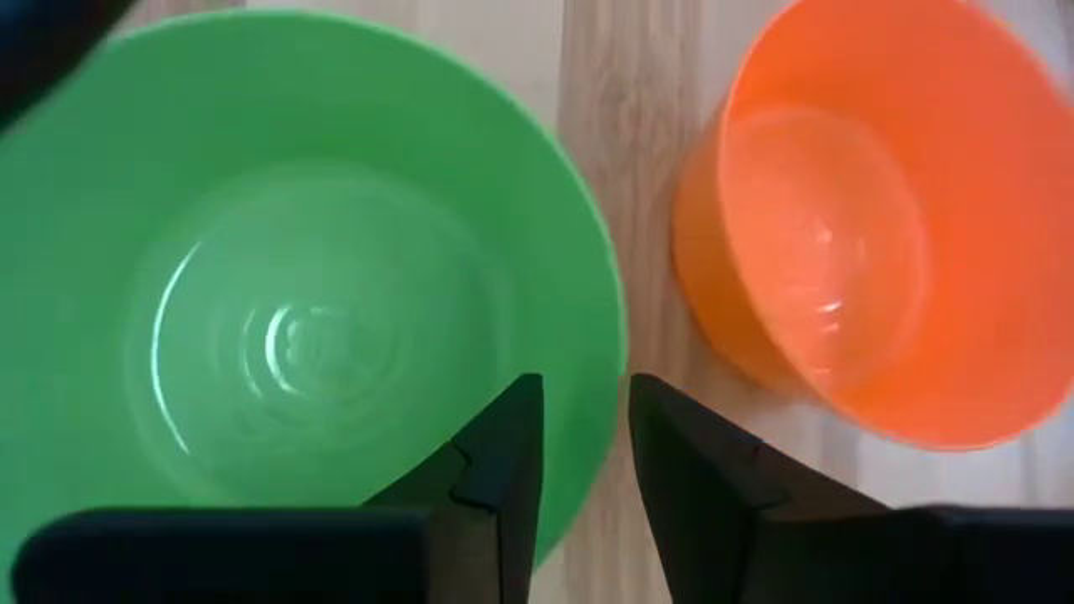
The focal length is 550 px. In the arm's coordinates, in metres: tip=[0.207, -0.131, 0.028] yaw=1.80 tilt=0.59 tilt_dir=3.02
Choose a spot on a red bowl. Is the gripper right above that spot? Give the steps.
Red bowl: at (856, 218)
Where the gripper would land: (591, 402)
Gap right in the picture: about 0.106 m
Gap up in the picture: about 0.062 m
Picture right, in the arm's axes = (cos(yaw), sin(yaw)) = (cos(1.80), sin(1.80)) = (-0.227, 0.974)
Picture up, in the arm's axes = (-sin(yaw), cos(yaw)) = (-0.974, -0.227)
Move = gap right * picture right + gap up * picture up = 0.106 * (-0.227, 0.974) + 0.062 * (-0.974, -0.227) = (-0.084, 0.089) m
New position = tip + move = (0.207, -0.131) + (-0.084, 0.089) = (0.123, -0.042) m
Length of the move = sqrt((-0.084)^2 + 0.089^2) = 0.122 m
Lined up (within 0.02 m)? 0.122 >= 0.02, so no
